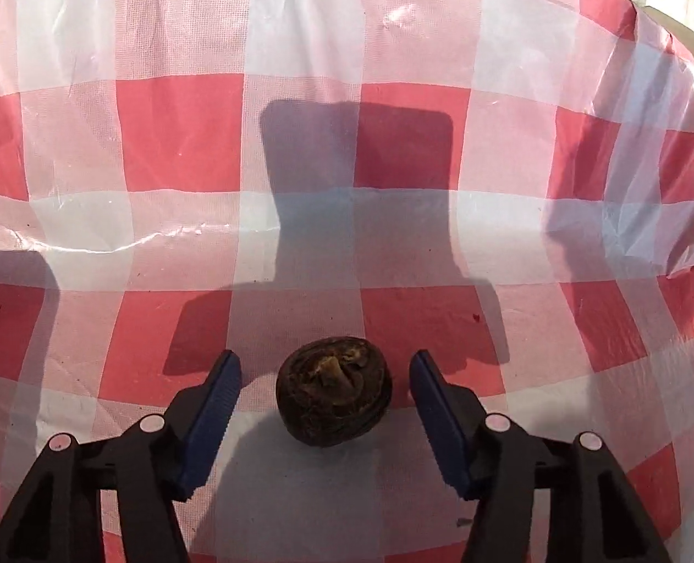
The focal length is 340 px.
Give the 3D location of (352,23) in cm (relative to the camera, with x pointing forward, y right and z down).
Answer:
(10.6, 0.4, -10.1)

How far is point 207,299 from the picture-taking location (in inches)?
5.66

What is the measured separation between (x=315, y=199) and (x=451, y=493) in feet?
0.466

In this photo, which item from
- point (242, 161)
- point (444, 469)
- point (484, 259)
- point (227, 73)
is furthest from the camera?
point (484, 259)

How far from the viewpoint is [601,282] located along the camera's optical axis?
0.555 feet

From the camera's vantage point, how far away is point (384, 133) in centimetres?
14.6

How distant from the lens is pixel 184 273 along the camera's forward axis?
0.490ft

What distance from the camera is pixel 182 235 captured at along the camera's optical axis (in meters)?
0.153

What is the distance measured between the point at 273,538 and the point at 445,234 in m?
0.158

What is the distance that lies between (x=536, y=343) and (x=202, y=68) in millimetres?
188

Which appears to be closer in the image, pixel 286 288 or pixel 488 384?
pixel 488 384

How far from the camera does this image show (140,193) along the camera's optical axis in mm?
134

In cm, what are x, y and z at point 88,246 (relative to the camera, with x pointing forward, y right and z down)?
(13.9, -13.4, -1.8)

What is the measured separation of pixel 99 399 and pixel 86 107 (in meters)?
0.124

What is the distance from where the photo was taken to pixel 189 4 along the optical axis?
83mm

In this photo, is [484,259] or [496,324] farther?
[484,259]

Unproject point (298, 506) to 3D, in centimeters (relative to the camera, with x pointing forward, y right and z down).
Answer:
(9.7, -1.5, 7.7)

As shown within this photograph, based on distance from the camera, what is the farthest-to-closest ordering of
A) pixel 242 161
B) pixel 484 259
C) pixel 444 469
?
pixel 484 259, pixel 242 161, pixel 444 469

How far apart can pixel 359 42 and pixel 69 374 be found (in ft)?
0.630

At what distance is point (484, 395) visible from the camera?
12.6 centimetres

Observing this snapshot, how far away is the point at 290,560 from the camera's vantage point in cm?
8.4

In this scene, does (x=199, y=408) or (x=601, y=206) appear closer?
(x=199, y=408)
